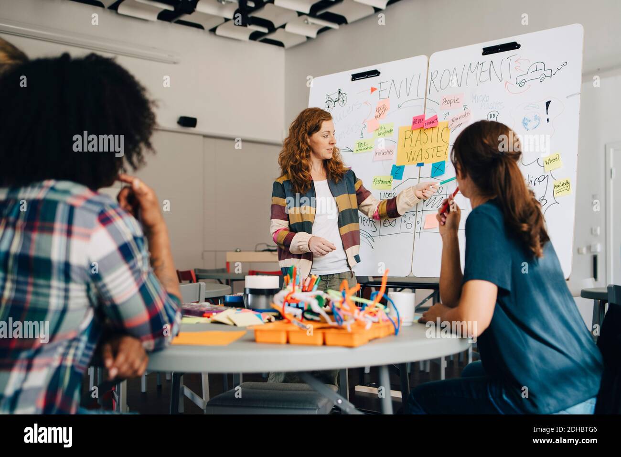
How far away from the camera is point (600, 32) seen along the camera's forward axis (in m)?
4.85

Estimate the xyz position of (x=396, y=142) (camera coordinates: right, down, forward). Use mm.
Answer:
(504, -504, 3262)

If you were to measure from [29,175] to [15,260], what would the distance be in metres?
0.17

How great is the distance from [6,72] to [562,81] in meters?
2.50

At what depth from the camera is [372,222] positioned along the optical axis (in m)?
3.25

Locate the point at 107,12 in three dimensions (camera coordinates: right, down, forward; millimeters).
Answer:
(-2448, -2603, 6680)

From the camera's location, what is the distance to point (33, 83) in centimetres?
111

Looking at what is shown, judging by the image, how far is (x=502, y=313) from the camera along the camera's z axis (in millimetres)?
1420

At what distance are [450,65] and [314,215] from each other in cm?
120

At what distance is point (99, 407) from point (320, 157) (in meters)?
1.66

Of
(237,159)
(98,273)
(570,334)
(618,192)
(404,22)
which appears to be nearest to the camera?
(98,273)

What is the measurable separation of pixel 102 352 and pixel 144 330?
11cm

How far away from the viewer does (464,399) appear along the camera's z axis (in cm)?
145

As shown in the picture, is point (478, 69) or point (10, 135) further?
point (478, 69)

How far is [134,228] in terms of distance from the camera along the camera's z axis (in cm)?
109

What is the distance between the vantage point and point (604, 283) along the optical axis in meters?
4.87

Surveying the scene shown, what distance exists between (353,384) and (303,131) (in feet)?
6.59

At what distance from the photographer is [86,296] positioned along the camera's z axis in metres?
1.05

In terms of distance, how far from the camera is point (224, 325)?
156 cm

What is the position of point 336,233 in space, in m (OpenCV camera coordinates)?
(0.13, 0.02, 2.87)

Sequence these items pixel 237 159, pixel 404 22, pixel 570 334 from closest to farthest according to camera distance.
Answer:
pixel 570 334 < pixel 404 22 < pixel 237 159

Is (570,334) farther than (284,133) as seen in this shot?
No
